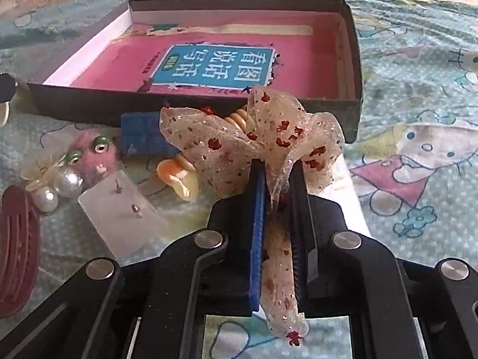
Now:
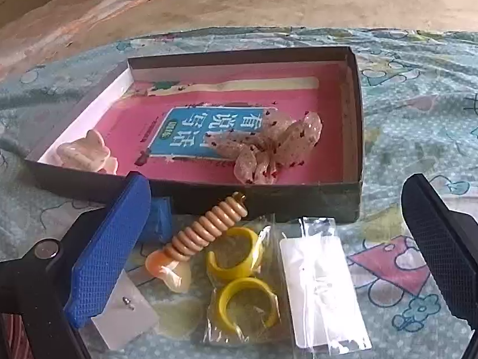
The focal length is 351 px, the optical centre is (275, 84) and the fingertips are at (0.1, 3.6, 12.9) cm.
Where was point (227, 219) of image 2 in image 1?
[236, 129]
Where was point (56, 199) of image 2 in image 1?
[58, 122]
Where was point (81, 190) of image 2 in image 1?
[82, 114]
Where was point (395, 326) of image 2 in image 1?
[396, 232]
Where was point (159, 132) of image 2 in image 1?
[160, 65]
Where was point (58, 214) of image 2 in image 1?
[60, 136]
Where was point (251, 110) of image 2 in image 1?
[250, 49]
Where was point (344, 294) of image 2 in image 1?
[348, 199]
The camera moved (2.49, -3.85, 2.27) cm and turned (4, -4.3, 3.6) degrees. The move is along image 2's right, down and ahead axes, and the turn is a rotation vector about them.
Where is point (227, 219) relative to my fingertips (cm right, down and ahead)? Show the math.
In image 1: (236, 129)
Lens distortion: too large to triangulate
Estimated depth ≈ 20.9 cm
Right of the camera ≈ -3.1 cm
Down from the camera ≈ 8.6 cm
Offset = (right, down, depth) − fingertips = (-3.1, 8.6, 20.9) − (0.1, 3.6, 12.9) = (-3.2, 5.0, 8.0) cm
Would closing now pinch that exact spot? no
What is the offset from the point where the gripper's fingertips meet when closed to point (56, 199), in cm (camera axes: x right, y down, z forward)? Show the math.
In image 1: (58, 122)
Lens distortion: too large to triangulate
Estimated depth ≈ 25.8 cm
Right of the camera ≈ -19.7 cm
Down from the camera ≈ 10.3 cm
Offset = (right, down, depth) − fingertips = (-19.7, 10.3, 25.8) − (0.1, 3.6, 12.9) = (-19.8, 6.7, 12.9) cm
Would closing now pinch that exact spot? no
